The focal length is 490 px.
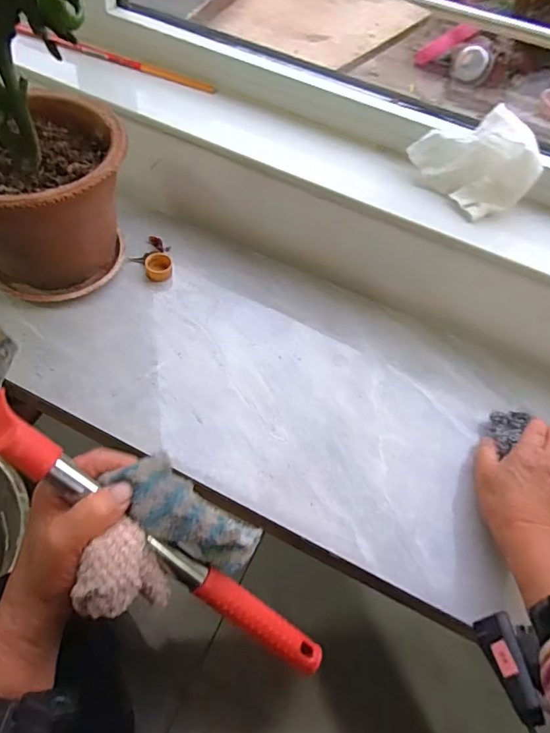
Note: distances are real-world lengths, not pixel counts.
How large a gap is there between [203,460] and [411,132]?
0.45 m

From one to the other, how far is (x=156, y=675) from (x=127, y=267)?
0.64 metres

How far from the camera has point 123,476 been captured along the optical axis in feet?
1.08

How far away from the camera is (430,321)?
640 mm

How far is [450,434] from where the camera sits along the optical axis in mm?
554

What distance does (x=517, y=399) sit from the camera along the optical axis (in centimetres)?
59.0

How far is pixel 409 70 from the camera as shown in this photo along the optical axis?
8.187ft

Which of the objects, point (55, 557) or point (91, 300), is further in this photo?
point (91, 300)

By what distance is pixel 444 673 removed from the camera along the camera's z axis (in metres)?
0.84

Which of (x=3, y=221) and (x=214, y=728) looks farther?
(x=214, y=728)

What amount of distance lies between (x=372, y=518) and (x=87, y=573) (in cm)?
28.2

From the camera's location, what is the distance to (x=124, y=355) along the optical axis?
0.56 m

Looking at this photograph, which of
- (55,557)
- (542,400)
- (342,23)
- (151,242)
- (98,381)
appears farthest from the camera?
(342,23)

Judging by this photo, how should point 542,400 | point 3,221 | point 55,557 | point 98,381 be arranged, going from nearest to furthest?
point 55,557 < point 3,221 < point 98,381 < point 542,400

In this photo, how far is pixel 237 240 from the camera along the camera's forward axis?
0.70 metres

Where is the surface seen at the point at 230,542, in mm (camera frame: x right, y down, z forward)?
(-32, 123, 343)

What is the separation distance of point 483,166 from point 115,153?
15.85 inches

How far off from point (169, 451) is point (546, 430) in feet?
1.26

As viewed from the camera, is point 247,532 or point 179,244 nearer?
point 247,532

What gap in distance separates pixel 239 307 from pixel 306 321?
88 mm

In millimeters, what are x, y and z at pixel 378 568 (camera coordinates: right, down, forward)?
(95, 187, 463)

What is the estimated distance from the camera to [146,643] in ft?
2.62

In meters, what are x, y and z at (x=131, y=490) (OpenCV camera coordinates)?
(-0.098, 0.084, 0.328)
